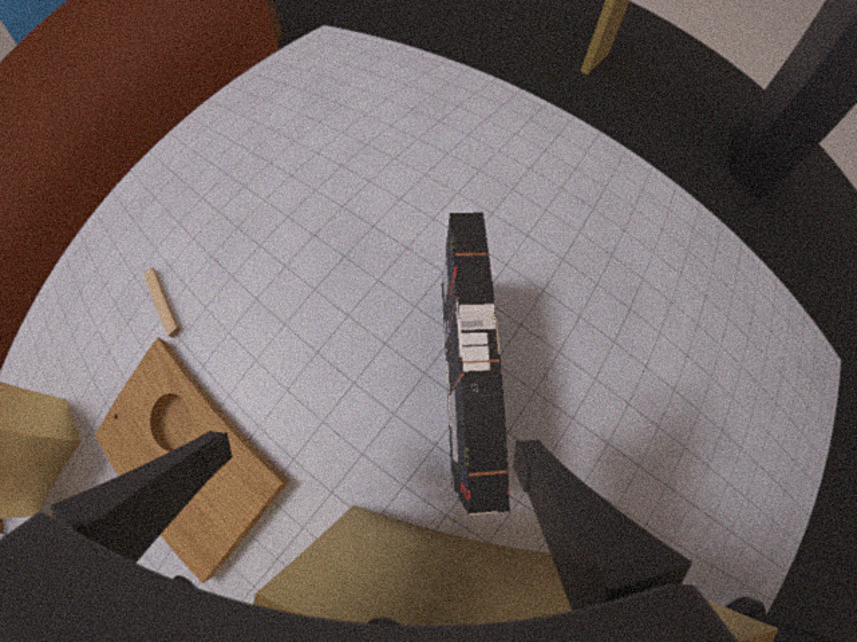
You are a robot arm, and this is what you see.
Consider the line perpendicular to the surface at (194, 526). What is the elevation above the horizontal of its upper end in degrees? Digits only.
90
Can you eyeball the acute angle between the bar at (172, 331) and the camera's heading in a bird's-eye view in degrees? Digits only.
44
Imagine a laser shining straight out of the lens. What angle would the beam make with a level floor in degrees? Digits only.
72
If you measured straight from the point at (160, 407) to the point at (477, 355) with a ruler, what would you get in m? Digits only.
0.248
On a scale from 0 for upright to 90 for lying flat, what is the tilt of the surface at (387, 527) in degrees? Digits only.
0
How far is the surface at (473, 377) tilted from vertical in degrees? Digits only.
90
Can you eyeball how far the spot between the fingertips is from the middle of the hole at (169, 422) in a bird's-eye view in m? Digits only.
0.168
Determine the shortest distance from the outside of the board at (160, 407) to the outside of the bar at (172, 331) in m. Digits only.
0.006
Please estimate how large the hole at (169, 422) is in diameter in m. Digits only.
0.044
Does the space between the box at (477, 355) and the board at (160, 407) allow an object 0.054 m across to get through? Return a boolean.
true
